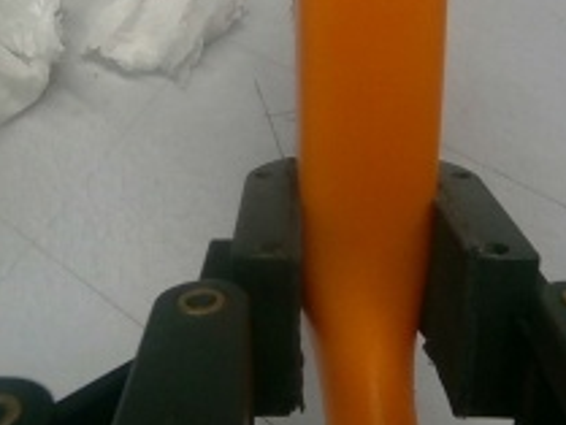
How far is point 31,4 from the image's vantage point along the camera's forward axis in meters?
0.207

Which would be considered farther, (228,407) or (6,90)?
(6,90)

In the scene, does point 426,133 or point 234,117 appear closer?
point 426,133

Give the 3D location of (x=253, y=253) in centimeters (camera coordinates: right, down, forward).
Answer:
(-0.4, 0.5, 7.8)

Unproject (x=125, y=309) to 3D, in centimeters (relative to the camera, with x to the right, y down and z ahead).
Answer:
(-4.5, 2.8, 17.3)

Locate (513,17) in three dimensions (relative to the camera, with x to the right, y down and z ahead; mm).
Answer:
(76, -64, 187)

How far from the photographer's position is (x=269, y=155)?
7.23 inches

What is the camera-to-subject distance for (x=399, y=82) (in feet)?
0.277

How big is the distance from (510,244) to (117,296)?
0.127m

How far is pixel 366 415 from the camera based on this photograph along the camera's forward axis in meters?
0.095

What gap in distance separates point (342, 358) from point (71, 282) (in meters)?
0.111

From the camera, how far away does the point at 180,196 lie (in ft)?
0.601

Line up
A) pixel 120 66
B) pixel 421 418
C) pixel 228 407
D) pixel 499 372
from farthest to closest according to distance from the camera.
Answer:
pixel 120 66, pixel 421 418, pixel 499 372, pixel 228 407

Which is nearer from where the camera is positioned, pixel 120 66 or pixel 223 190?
pixel 223 190

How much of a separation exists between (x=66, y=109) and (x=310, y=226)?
0.139 metres

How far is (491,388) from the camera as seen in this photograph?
0.258 feet

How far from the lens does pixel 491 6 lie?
0.624 ft

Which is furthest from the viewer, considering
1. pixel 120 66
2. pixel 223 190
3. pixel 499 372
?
pixel 120 66

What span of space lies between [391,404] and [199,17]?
0.149 m

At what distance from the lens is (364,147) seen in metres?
0.087

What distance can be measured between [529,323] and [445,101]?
11.9 cm

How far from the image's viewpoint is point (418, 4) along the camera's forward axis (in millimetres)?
81

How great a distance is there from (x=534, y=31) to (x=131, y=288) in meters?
0.150
